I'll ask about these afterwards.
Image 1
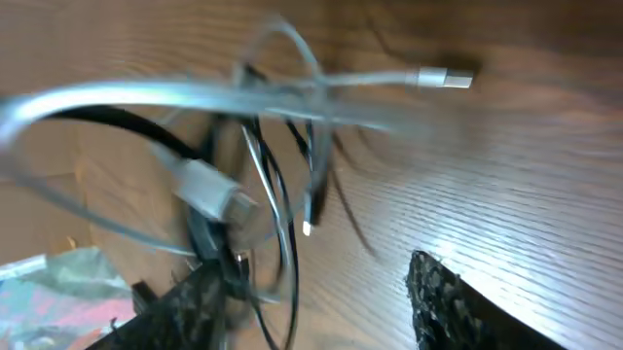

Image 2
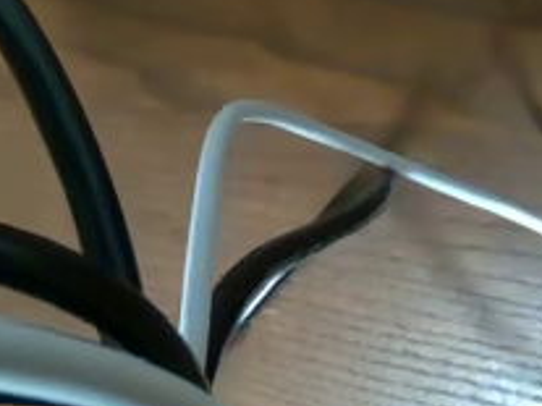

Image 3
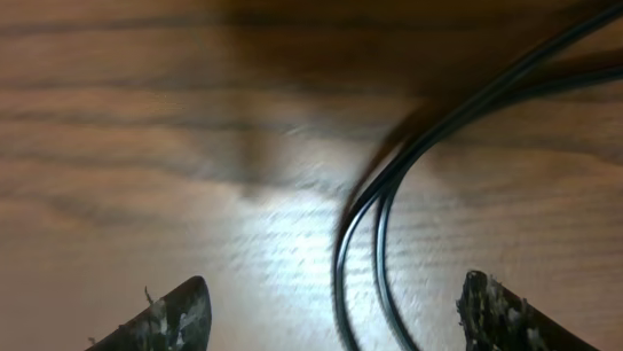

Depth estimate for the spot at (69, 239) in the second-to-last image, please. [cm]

27.8 cm

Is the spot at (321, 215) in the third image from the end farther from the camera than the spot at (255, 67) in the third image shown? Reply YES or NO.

YES

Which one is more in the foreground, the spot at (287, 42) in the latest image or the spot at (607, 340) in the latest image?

The spot at (287, 42) in the latest image

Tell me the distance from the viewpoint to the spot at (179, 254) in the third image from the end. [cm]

46.6 cm

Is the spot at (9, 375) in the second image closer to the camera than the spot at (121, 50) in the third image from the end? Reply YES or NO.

YES

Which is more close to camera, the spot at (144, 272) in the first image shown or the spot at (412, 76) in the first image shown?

The spot at (412, 76) in the first image shown

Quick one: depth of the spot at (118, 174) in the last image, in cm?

12.6 cm

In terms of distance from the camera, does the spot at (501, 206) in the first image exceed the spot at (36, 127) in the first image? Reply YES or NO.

NO

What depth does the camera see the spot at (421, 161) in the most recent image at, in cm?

11.6 cm

